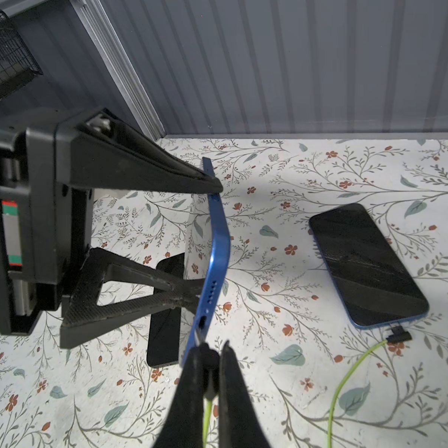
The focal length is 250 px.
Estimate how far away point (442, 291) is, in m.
0.246
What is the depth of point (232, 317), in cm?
30.6
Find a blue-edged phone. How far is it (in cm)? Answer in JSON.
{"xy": [380, 294], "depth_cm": 25.7}
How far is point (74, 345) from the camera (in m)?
0.137
